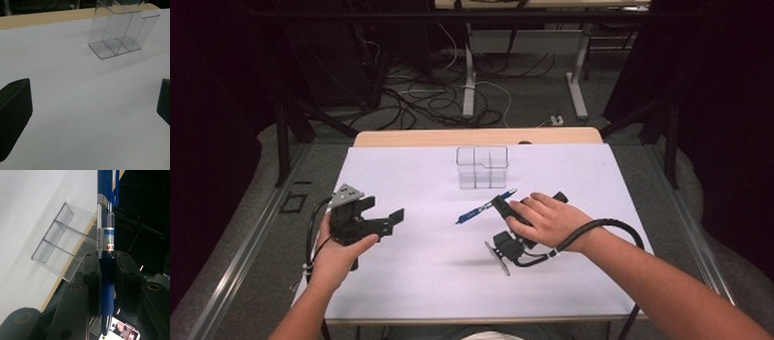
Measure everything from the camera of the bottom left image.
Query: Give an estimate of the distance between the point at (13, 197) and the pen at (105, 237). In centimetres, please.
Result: 15.4
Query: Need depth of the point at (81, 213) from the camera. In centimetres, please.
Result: 28.0
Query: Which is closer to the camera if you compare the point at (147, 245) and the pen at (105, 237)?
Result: pen at (105, 237)
